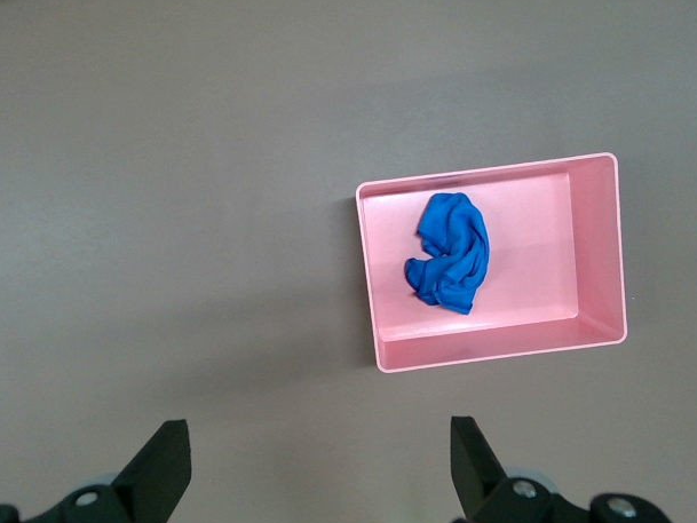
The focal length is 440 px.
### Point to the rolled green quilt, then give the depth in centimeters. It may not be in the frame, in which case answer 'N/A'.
N/A

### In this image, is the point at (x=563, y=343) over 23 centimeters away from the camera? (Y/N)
Y.

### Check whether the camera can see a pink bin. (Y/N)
Y.

